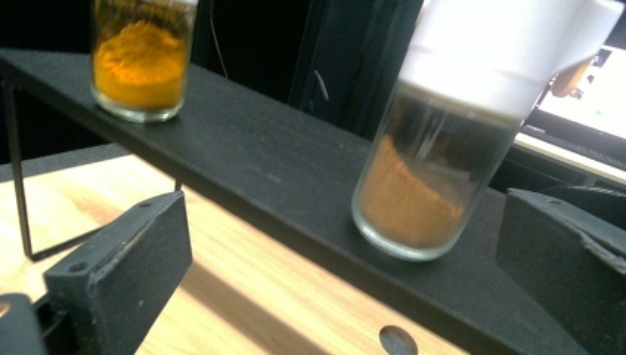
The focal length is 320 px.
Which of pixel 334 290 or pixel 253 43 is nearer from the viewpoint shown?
pixel 334 290

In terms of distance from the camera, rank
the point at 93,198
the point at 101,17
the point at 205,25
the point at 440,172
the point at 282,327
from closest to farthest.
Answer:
1. the point at 440,172
2. the point at 101,17
3. the point at 282,327
4. the point at 93,198
5. the point at 205,25

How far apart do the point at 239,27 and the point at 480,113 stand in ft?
4.20

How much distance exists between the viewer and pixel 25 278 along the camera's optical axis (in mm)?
266

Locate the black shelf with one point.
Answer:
(281, 178)

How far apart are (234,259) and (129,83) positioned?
0.23 meters

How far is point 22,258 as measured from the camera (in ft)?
0.92

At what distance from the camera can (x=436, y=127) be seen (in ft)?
0.44

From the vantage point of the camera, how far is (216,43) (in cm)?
125.2

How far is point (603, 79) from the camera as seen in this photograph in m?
1.49

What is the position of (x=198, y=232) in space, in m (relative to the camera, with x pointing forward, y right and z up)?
(0.379, -0.135, -0.066)

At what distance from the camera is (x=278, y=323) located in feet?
1.00

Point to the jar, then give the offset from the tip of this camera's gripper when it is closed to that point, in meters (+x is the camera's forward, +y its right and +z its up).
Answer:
(451,148), offset (0.022, 0.049, 0.018)

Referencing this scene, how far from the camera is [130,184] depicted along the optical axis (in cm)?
41.6

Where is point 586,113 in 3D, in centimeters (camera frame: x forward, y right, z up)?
(155.5, 133.9, 31.2)

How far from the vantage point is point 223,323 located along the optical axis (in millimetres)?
287

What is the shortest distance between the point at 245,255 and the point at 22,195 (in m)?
0.21

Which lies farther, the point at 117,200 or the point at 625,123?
the point at 625,123

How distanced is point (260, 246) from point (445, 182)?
291 millimetres
